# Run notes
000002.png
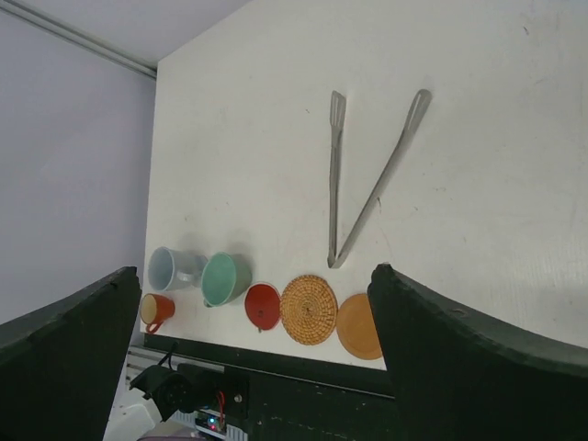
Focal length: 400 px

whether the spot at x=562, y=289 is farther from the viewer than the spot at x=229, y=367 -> no
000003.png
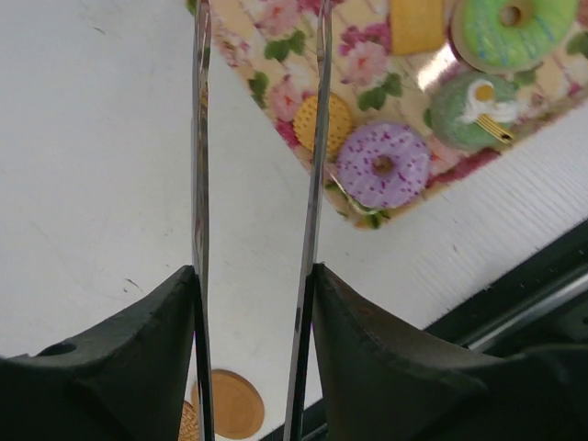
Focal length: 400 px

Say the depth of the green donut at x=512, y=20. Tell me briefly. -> Around 26.4 cm.
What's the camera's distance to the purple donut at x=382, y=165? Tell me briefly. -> Estimated at 31.0 cm.
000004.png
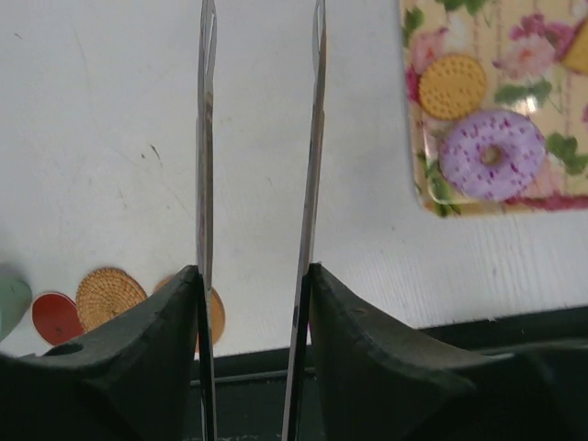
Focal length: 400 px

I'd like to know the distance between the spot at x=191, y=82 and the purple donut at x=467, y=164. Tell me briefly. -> About 25.7 cm.
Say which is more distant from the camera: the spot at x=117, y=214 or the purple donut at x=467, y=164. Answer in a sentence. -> That's the spot at x=117, y=214.
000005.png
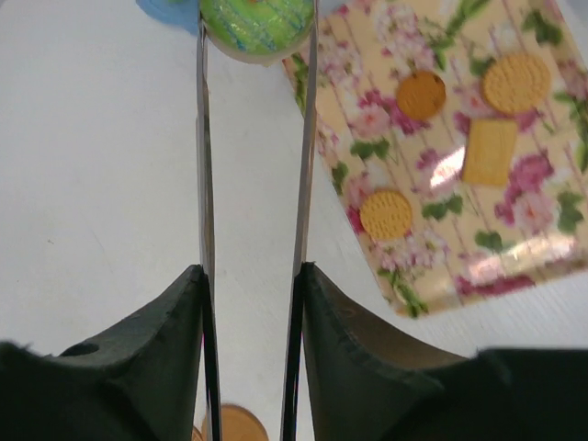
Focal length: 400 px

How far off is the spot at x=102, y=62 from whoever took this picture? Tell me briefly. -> Somewhere near 46.4 cm.
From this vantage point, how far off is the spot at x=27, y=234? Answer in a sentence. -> It's about 54.1 cm away.
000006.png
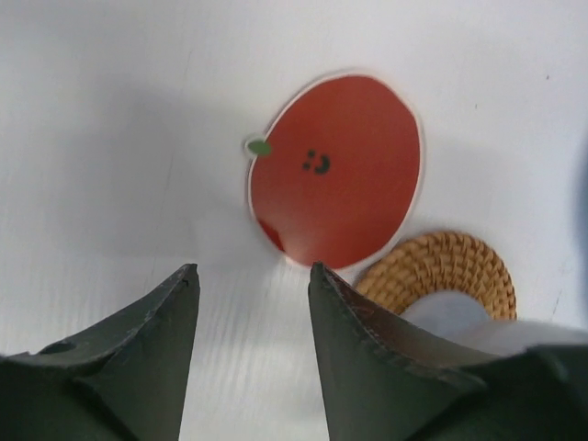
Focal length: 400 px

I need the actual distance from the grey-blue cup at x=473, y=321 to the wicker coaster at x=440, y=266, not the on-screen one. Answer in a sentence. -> The distance is about 2.9 cm.
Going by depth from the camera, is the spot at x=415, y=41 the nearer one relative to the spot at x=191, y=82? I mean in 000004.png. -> yes
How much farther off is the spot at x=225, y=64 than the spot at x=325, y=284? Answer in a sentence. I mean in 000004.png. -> Depth difference is 24.7 cm.
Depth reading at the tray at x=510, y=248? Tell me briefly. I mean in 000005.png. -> Depth: 36.9 cm.
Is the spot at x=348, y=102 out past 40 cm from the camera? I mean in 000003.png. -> no
